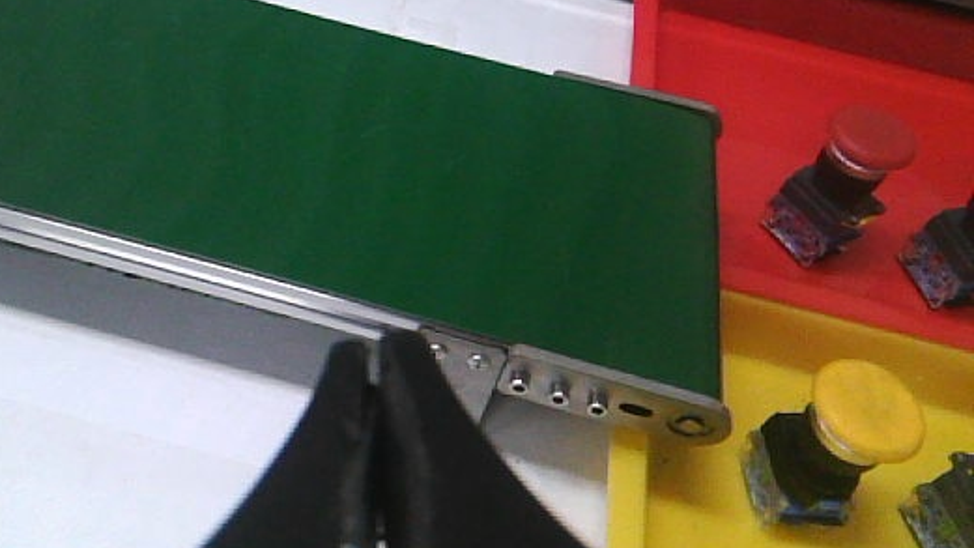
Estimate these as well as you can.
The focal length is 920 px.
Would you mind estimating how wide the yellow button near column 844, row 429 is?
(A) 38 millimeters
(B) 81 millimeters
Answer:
(A)
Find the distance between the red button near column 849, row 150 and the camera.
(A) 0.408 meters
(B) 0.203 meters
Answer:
(A)
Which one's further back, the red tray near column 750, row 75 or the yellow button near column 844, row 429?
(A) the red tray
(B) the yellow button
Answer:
(A)
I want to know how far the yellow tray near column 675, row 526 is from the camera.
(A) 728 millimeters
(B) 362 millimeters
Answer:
(B)
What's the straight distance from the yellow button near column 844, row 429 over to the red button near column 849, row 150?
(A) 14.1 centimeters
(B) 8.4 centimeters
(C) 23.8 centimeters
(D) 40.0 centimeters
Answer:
(A)
